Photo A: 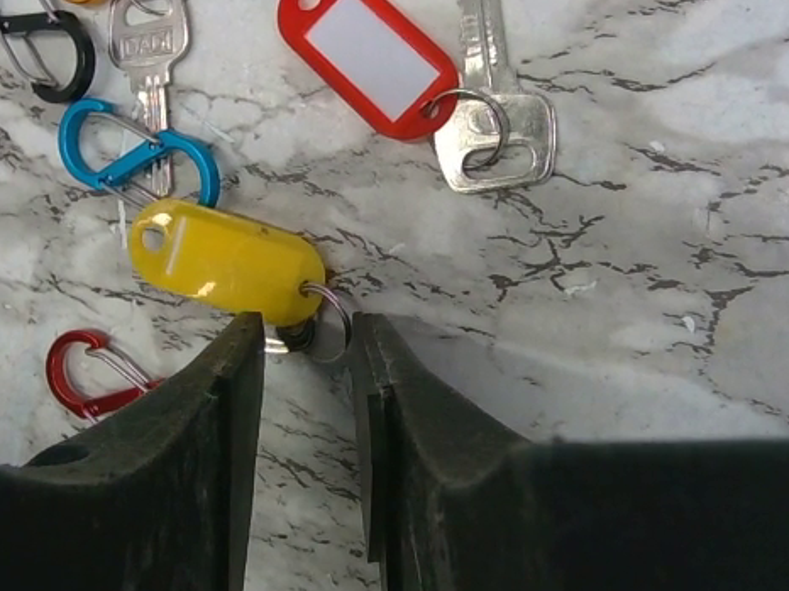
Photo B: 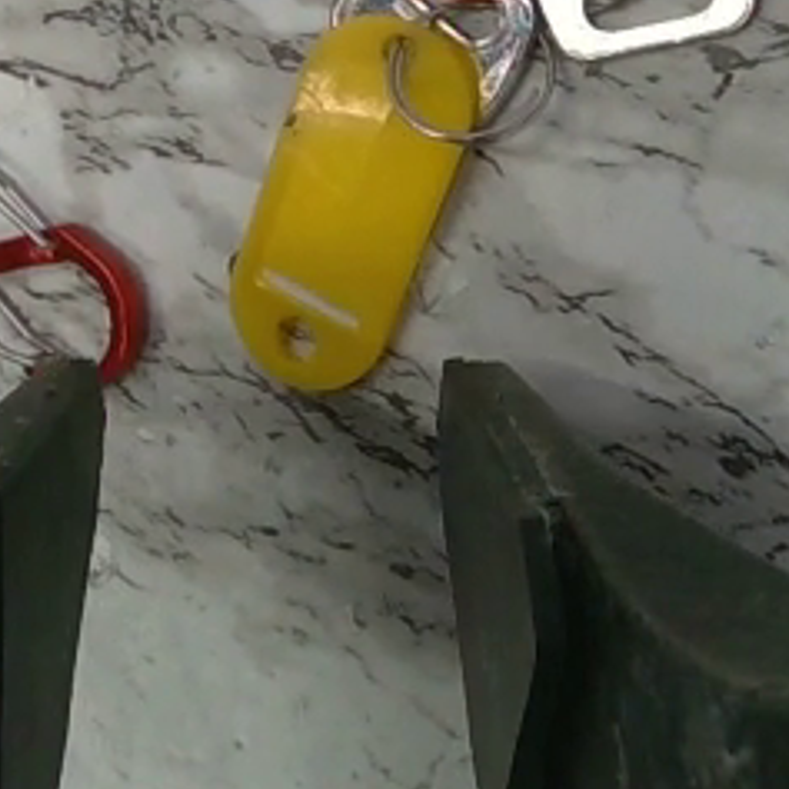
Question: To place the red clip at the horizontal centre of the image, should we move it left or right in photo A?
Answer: Right.

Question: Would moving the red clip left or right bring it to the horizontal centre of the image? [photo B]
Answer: Right.

